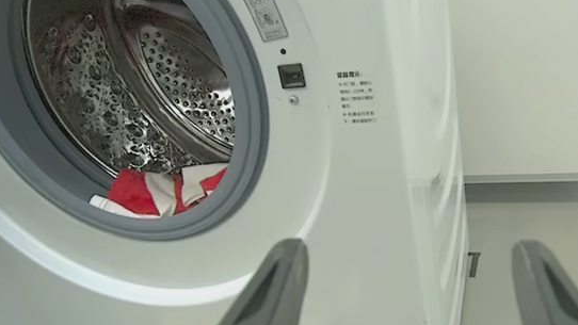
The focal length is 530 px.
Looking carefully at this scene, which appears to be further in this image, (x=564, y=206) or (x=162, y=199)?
(x=564, y=206)

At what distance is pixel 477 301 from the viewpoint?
2.822 ft

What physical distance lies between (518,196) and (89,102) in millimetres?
928

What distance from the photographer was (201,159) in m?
0.67

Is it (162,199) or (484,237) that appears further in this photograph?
(484,237)

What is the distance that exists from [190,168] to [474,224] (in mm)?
694

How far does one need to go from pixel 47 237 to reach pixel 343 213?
380 millimetres

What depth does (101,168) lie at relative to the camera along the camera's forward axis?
0.69 metres

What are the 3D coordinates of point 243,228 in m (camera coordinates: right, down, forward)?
(-0.048, 0.070, 0.578)

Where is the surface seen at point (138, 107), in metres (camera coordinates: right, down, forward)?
(-0.172, -0.062, 0.678)

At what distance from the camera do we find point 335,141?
48.2cm

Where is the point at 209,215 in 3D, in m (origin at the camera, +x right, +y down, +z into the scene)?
(-0.083, 0.057, 0.585)

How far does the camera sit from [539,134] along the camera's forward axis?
40.40 inches

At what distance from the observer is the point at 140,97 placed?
2.242 ft

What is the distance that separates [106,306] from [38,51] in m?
0.30

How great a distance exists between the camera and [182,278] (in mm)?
634

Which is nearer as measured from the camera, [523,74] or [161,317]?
[161,317]

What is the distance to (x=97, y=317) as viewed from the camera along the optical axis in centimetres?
68.4

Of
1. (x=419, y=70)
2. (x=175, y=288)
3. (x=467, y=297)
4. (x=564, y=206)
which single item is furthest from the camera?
(x=564, y=206)

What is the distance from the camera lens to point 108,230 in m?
0.65

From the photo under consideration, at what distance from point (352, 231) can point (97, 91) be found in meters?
0.35

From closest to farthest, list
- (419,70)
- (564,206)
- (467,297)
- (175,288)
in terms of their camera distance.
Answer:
(419,70) < (175,288) < (467,297) < (564,206)

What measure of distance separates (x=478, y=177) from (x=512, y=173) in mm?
74
